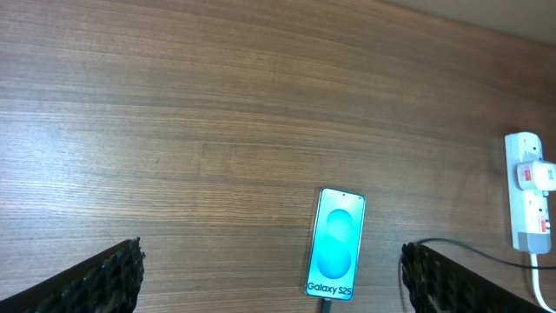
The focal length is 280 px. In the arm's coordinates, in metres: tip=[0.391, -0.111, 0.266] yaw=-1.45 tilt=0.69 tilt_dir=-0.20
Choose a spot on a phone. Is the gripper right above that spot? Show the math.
Phone: at (340, 209)
Where the gripper would land: (222, 223)
Gap right in the image ≈ 0.164 m
Gap up in the image ≈ 0.018 m
Image right, in the arm's axes = (cos(yaw), sin(yaw)) = (cos(-1.45), sin(-1.45)) = (0.121, -0.993)
Image up, in the arm's axes = (-sin(yaw), cos(yaw)) = (0.993, 0.121)
Move = gap right × image right + gap up × image up = 0.164 × (0.121, -0.993) + 0.018 × (0.993, 0.121) = (0.038, -0.161) m
Target = tip + move = (0.391, -0.111) + (0.038, -0.161) = (0.429, -0.272) m
Distance to move = √(0.038² + (-0.161)²) = 0.165 m
Lined up (within 0.02 m)? 0.165 ≥ 0.02, so no
